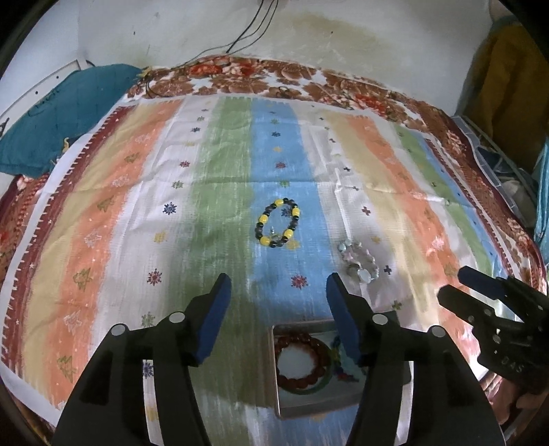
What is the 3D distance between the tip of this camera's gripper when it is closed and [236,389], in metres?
0.148

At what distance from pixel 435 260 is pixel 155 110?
79.8 centimetres

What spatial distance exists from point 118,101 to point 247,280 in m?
0.783

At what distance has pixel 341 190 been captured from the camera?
37.4cm

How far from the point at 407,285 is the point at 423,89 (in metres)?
1.126

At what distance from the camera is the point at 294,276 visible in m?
0.271

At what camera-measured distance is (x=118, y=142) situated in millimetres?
377

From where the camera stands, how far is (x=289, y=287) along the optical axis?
260 mm

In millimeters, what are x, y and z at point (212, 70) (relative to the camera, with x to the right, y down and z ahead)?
(-265, -628, 648)

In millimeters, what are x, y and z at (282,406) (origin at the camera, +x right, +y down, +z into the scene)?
(4, 195, 167)

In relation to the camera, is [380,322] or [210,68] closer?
[380,322]

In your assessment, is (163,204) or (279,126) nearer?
(163,204)

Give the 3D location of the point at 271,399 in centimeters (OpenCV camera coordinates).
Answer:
(-0.7, 18.5, 17.0)

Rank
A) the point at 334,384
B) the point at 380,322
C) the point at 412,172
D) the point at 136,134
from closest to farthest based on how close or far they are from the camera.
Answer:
the point at 380,322 < the point at 334,384 < the point at 136,134 < the point at 412,172

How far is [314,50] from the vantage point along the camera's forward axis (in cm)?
66.1

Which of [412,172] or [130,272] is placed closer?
[130,272]

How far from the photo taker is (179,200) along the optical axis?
31.1cm

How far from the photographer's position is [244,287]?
248mm

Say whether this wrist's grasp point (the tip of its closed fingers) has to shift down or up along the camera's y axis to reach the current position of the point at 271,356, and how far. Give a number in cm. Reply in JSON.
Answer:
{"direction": "down", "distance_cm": 7.5}

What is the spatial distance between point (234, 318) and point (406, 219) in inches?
14.10

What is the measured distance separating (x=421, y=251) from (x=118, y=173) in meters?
0.609

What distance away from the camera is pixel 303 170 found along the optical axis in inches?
15.61

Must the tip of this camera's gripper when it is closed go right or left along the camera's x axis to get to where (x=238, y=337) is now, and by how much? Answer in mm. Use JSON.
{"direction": "left", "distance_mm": 44}

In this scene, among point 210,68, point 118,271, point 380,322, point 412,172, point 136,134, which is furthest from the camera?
point 210,68

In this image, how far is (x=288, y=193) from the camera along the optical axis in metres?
0.355

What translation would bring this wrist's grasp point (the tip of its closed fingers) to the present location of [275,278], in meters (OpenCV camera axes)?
(-0.003, 0.032, 0.135)

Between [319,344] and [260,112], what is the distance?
0.548 m
